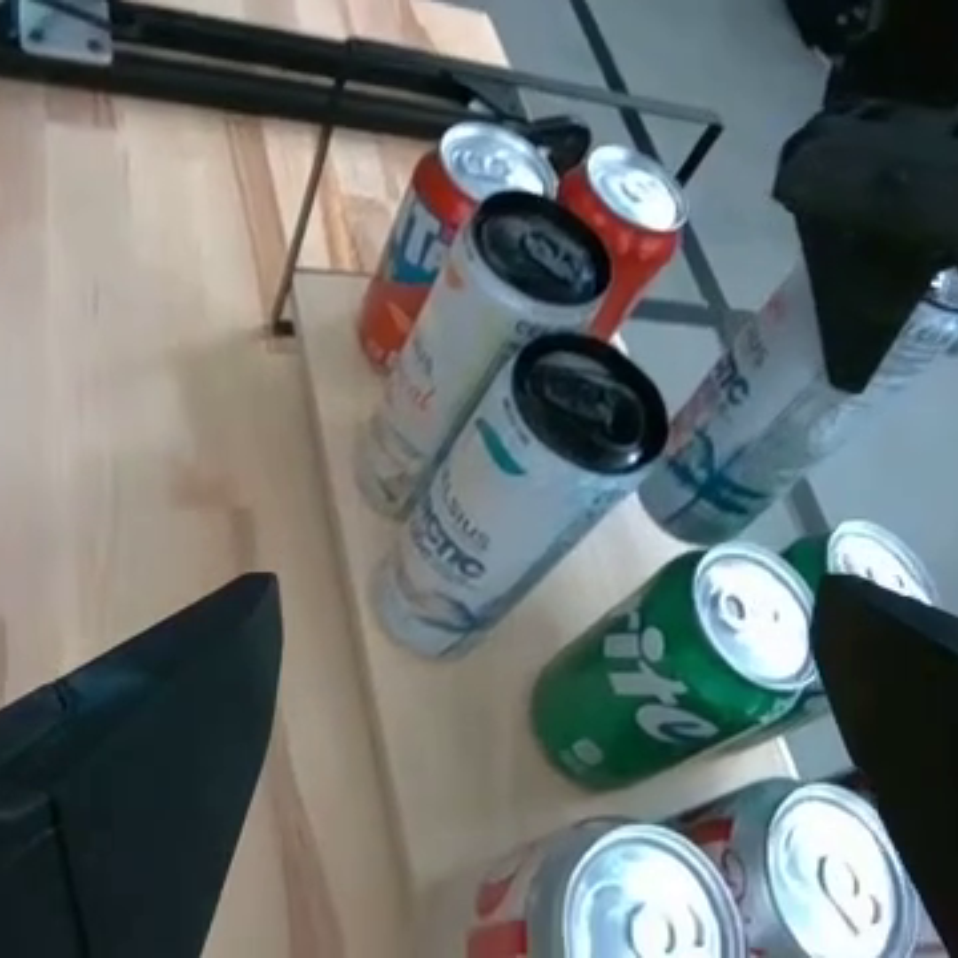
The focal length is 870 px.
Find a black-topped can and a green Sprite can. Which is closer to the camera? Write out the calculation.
Black-topped can: pixel (557, 448), depth ~ 25.5 cm
Green Sprite can: pixel (687, 669), depth ~ 28.5 cm
Compare the depths: 25.5 < 28.5
Closer: black-topped can
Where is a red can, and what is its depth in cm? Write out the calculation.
Location: (621, 190)
Opposite edges: (610, 144), (643, 292)
Span in pixels = sqrt((643 - 610)**2 + (292 - 144)**2) = 152 px
Actual span ~ 7.3 cm
Distance from the camera = focal length * actual span / span in pixels = 870 * 7.3 / 152 = 41.8 cm
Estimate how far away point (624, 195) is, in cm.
39.7
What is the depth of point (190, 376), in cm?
45.6
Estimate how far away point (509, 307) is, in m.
0.291
